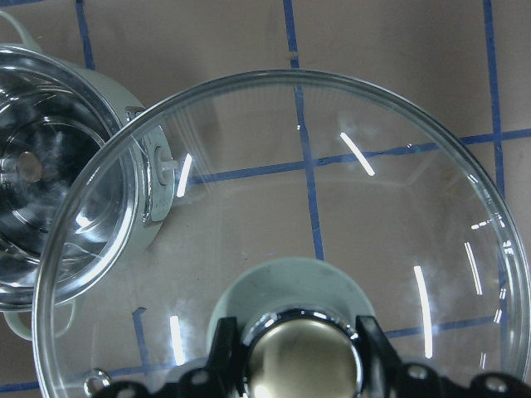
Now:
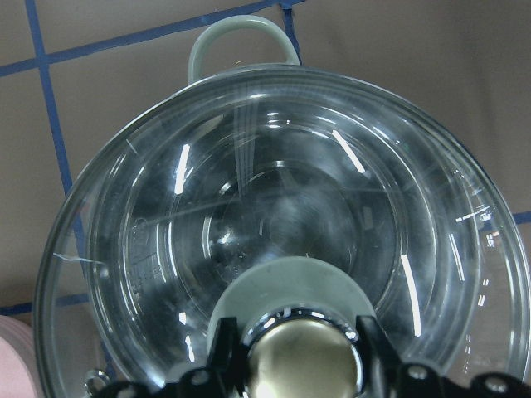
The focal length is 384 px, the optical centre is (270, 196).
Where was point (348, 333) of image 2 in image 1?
moved
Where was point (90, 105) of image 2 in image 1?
out of view
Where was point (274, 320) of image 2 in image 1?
moved
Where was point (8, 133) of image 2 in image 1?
out of view
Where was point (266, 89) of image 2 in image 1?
out of view
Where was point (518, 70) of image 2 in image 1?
[251, 60]
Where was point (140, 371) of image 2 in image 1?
out of view
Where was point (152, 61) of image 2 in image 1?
out of view
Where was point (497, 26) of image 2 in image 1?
[236, 24]
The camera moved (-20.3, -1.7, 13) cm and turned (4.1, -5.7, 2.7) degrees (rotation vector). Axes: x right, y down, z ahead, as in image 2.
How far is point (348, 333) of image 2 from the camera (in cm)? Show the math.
Same point in image 1: it moved, so can't triangulate
Estimated depth: about 14.4 cm
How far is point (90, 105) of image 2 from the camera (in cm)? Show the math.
Same point in image 1: out of view, so can't triangulate
Estimated depth: about 37.1 cm
